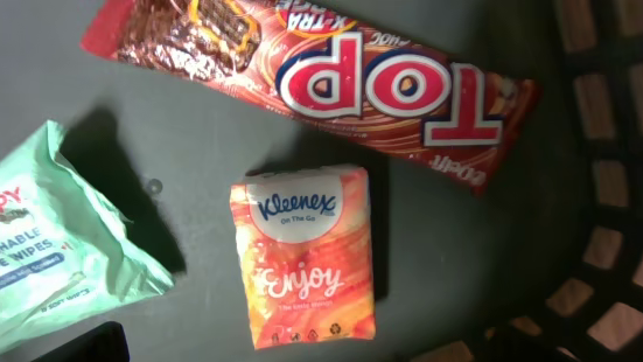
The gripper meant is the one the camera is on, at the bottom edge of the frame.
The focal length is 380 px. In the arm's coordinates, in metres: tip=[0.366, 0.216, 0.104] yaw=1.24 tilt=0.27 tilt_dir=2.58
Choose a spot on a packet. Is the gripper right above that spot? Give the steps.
Packet: at (299, 211)
Going straight down, the gripper lands at: (293, 271)
Gap right in the image ≈ 0.002 m
Gap up in the image ≈ 0.023 m
Image right, in the arm's axes = (cos(yaw), sin(yaw)) = (cos(1.24), sin(1.24)) = (0.325, 0.946)
Image up, in the arm's axes = (-sin(yaw), cos(yaw)) = (-0.946, 0.325)
Move = gap right · image right + gap up · image up = 0.002 · (0.325, 0.946) + 0.023 · (-0.946, 0.325) = (-0.021, 0.009) m
Target = tip + move = (0.366, 0.216) + (-0.021, 0.009) = (0.345, 0.225) m
Length of the move = √((-0.021)² + 0.009²) = 0.023 m
Lined up (within 0.02 m)? 0.023 ≥ 0.02, so no
